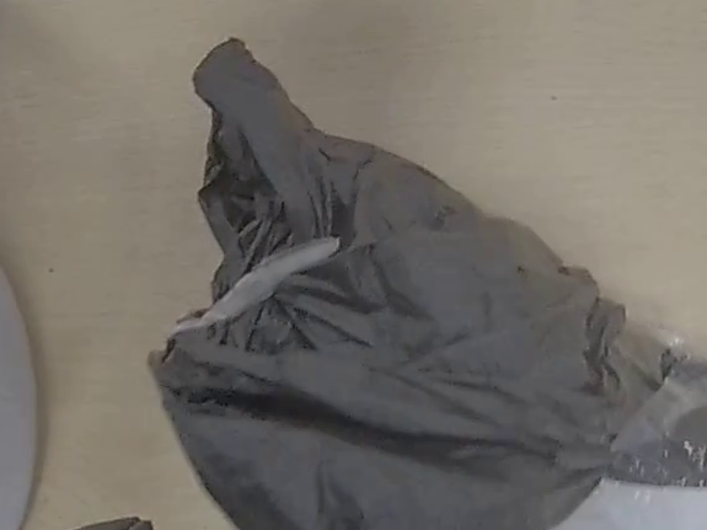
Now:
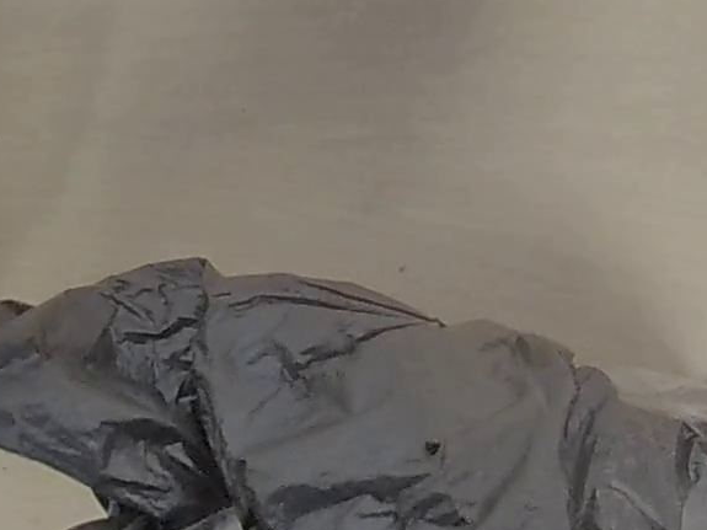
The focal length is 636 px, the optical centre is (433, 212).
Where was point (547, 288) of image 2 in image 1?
hidden
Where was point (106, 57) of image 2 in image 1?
[143, 195]
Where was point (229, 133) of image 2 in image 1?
hidden
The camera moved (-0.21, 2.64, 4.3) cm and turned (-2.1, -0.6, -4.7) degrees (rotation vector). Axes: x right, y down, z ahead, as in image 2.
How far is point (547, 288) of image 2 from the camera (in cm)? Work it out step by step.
In image 1: hidden, so can't triangulate
Depth ~ 15.4 cm
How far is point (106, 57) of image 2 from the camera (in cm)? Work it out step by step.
In image 1: (143, 195)
Lens distortion: too large to triangulate
Depth ~ 18.9 cm
